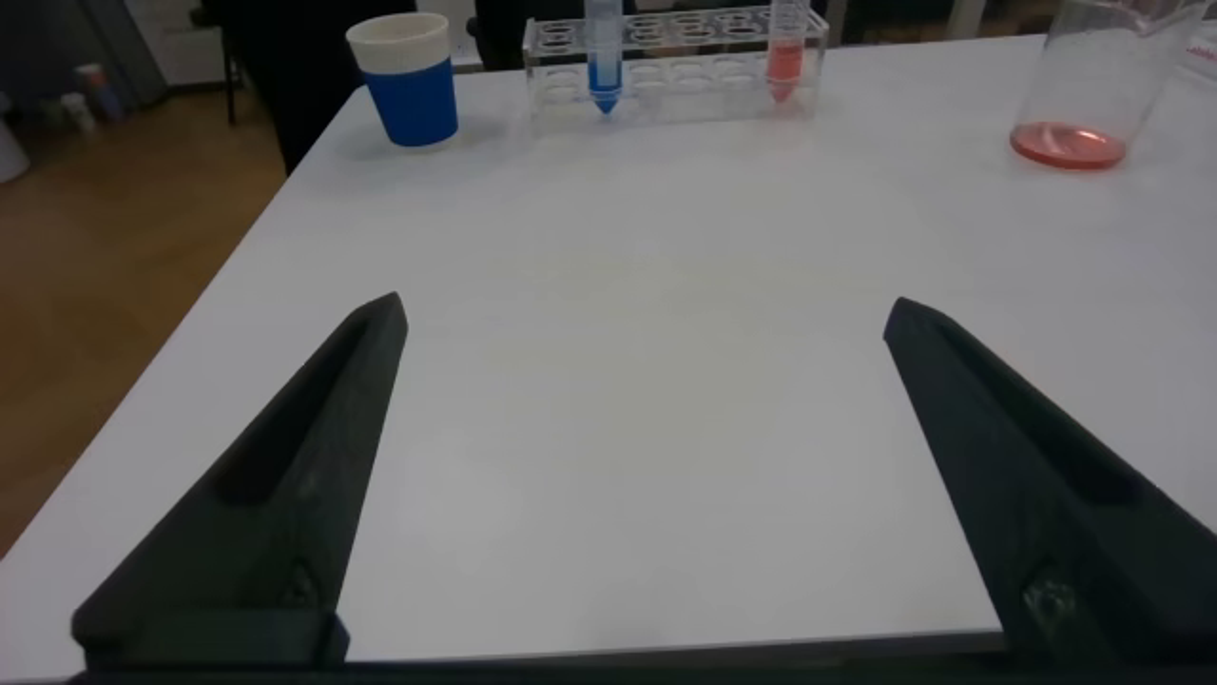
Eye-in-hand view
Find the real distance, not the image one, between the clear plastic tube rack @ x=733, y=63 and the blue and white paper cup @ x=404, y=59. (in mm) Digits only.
308
